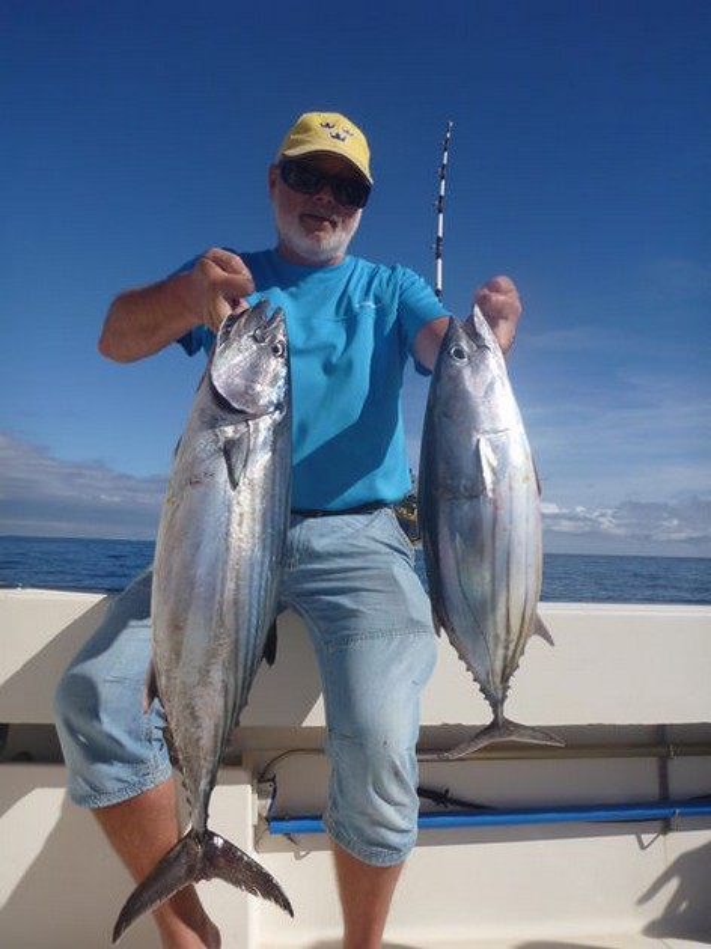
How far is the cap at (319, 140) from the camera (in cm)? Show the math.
Opposite edges: (278, 153), (373, 181)
True size ≈ 18.0 cm
Size in pixels = √((373 - 278)² + (181 - 153)²) = 99 px
Focal length ≈ 770 px
Distance = focal length × true size / size in pixels = 770 × 18.0 / 99 = 140.0 cm
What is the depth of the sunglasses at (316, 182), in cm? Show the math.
Opposite edges: (278, 169), (369, 196)
True size ≈ 16.8 cm
Size in pixels = √((369 - 278)² + (196 - 169)²) = 95 px
Distance = focal length × true size / size in pixels = 770 × 16.8 / 95 = 136.2 cm
